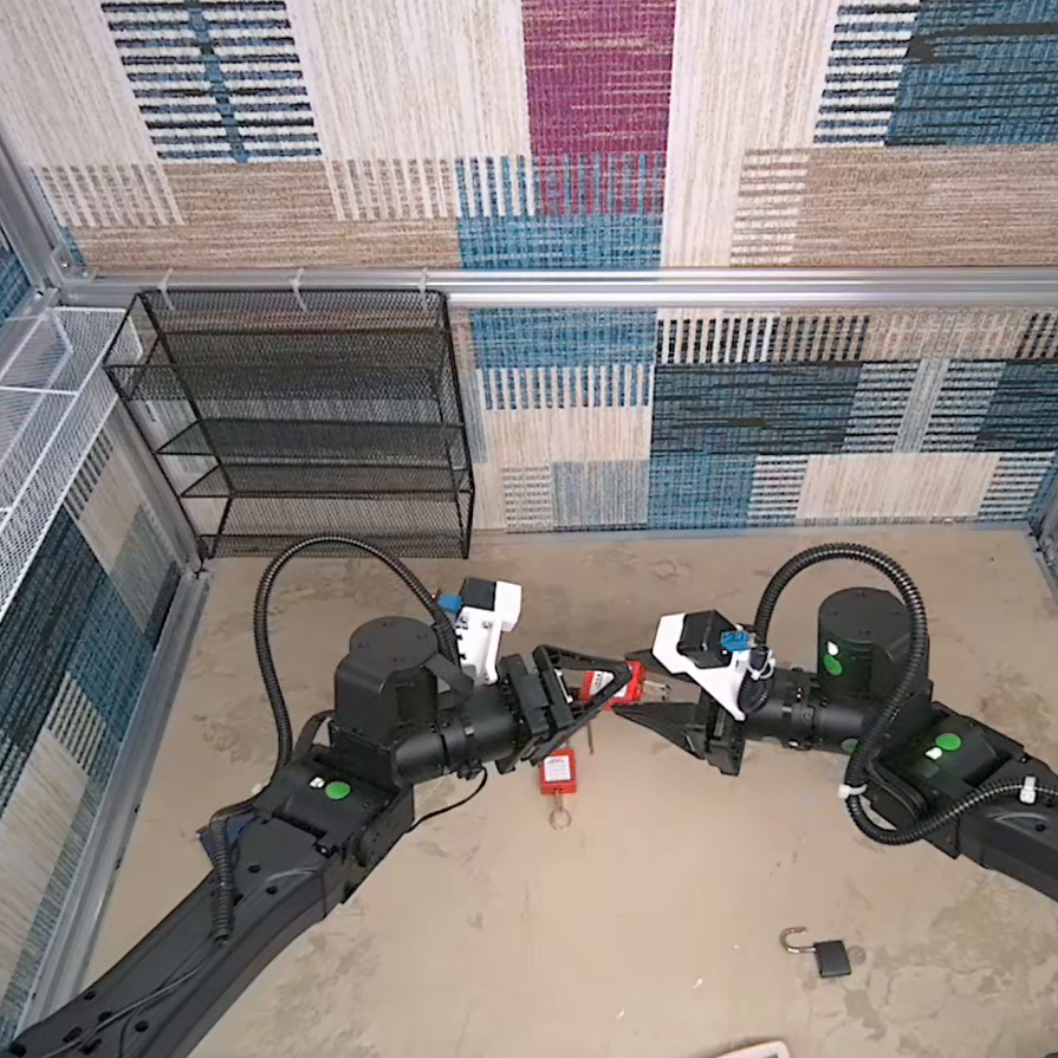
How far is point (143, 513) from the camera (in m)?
1.157
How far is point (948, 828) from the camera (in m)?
0.570
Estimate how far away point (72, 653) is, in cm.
98.4
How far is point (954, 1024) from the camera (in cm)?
84.4
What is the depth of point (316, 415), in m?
1.123
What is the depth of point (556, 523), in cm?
126.1
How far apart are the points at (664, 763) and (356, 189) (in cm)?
68.4
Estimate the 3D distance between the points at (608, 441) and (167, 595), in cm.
63.2
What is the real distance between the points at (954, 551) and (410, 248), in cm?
81.0
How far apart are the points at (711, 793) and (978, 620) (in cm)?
44.6
